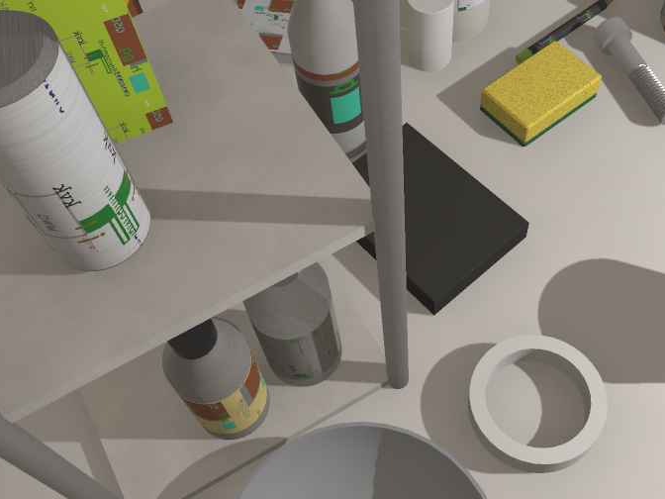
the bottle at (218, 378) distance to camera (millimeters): 512
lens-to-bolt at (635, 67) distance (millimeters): 725
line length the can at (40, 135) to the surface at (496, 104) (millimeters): 484
